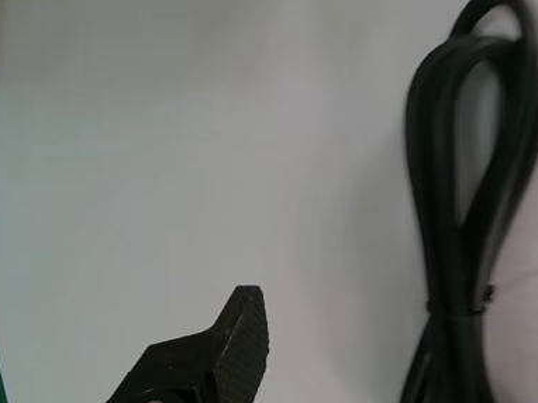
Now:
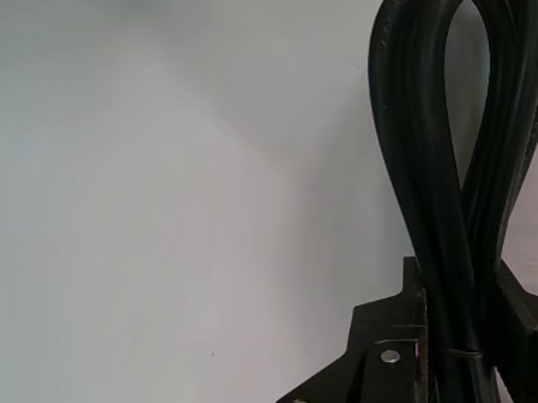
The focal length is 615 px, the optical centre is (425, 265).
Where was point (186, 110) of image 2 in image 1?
[246, 137]
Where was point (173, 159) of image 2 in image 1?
[234, 174]
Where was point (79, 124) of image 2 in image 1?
[162, 147]
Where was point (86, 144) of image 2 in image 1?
[167, 162]
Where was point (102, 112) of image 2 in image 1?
[180, 137]
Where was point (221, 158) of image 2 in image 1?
[271, 173]
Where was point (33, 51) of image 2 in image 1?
[129, 91]
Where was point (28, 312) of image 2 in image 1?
[112, 295]
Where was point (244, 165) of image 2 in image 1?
[288, 178]
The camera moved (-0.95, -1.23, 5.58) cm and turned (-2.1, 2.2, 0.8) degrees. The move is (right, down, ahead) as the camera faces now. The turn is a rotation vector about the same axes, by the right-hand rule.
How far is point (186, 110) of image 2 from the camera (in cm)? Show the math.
In image 1: (246, 137)
Lens distortion: small
Without the rotation = (246, 137) rotated by (2.1, -2.2, -0.8) degrees = (216, 114)
Shift in x = 216 − 186 = 30 px
Pixels from centre = 216 − 425 = -209 px
Depth = (focal length × move right − pixels from centre × move ahead) ÷ shift = (615 × (-0.95) − (-209) × 5.58) ÷ 30 = (-584.25 − (-1166.22)) ÷ 30 = 581.97 ÷ 30 = 19.4 cm
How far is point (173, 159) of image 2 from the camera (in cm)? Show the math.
In image 1: (234, 174)
Lens distortion: small
Without the rotation = (234, 174) rotated by (2.1, -2.2, -0.8) degrees = (205, 152)
Shift in x = 205 − 173 = 32 px
Pixels from centre = 205 − 425 = -220 px
Depth = (focal length × move right − pixels from centre × move ahead) ÷ shift = (615 × (-0.95) − (-220) × 5.58) ÷ 32 = (-584.25 − (-1227.6)) ÷ 32 = 643.35 ÷ 32 = 20.1 cm
